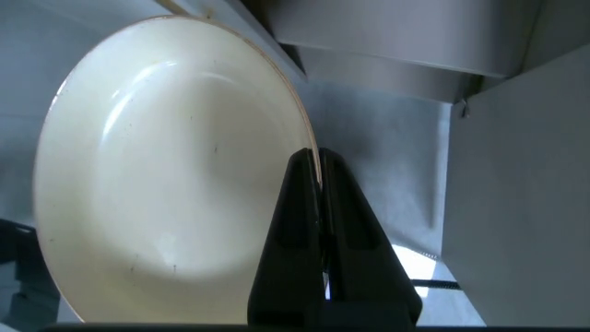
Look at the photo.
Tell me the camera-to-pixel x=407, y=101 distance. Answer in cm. approx. 88.1 cm
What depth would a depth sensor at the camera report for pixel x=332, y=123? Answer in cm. approx. 95.6 cm
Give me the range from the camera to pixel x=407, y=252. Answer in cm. approx. 90.2 cm
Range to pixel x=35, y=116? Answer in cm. approx. 61.0 cm
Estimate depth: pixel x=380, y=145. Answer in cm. approx. 93.1 cm
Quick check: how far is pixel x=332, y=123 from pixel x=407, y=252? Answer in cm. approx. 45.7 cm
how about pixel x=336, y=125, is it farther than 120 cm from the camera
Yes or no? no
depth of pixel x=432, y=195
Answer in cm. approx. 91.8 cm
